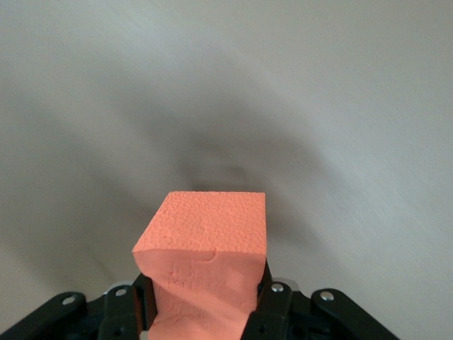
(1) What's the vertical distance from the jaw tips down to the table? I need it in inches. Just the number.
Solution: 2.3
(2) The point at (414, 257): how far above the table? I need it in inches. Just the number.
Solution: 0.0
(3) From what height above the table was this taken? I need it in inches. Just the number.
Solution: 8.4
